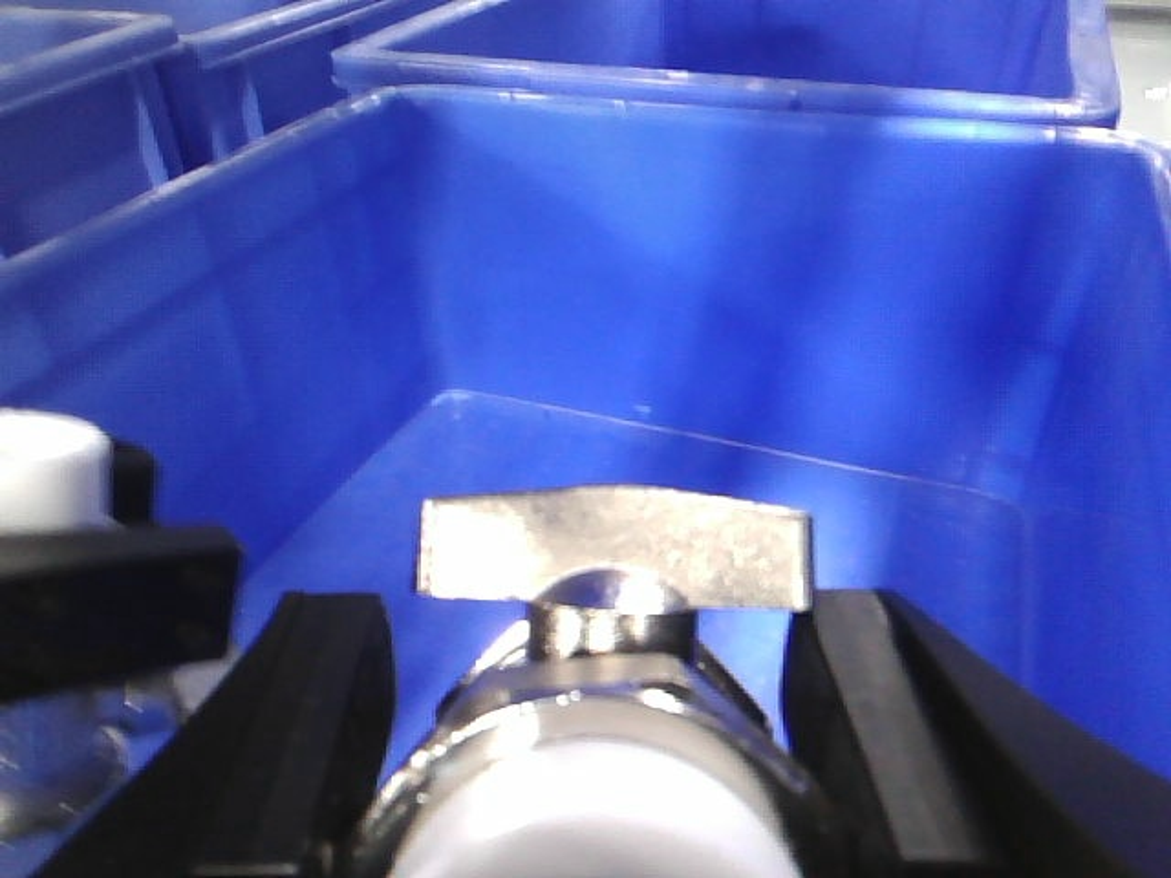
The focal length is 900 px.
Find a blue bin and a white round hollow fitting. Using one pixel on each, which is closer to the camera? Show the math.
Blue bin: at (912, 44), depth ≈ 75.1 cm
White round hollow fitting: at (595, 805), depth ≈ 8.0 cm
Depths: 8.0 < 75.1
Closer to the camera: white round hollow fitting
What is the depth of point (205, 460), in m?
0.346
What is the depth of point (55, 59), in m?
0.420
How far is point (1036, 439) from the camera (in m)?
0.387
